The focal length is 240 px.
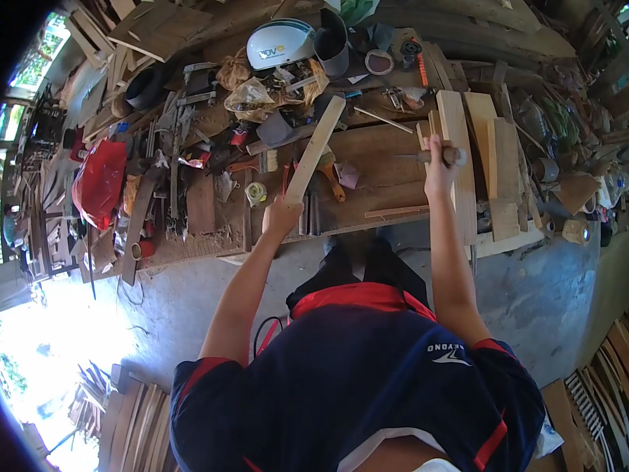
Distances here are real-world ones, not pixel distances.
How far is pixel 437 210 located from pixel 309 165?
343 millimetres

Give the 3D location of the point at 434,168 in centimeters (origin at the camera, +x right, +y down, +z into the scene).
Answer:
(21.8, -12.8, 39.5)

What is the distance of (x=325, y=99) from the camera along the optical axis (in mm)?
637

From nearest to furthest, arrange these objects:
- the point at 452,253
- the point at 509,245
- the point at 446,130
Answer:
1. the point at 452,253
2. the point at 446,130
3. the point at 509,245

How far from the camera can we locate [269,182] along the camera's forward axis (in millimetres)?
758

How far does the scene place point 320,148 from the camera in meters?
0.612

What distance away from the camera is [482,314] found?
4.177ft

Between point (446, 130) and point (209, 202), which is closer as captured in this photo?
point (446, 130)

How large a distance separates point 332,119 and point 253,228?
423 mm

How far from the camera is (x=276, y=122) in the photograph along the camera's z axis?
689 millimetres

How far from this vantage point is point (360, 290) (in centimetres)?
48.9

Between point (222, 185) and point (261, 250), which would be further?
point (222, 185)

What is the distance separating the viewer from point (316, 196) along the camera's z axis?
72.4 cm

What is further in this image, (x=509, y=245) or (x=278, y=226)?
(x=509, y=245)

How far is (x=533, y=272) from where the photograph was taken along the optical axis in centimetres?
121.1

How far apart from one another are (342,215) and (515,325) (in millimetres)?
1614

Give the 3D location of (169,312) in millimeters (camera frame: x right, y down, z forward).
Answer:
(-1225, 611, 1673)

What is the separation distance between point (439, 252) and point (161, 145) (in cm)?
97.0

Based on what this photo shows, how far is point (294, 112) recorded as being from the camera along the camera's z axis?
0.714 metres

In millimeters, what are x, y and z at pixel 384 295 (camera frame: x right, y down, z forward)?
(136, 117, 449)

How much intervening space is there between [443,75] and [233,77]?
2.531 ft

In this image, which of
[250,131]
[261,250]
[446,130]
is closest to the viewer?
[261,250]

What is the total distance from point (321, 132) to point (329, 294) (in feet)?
1.375
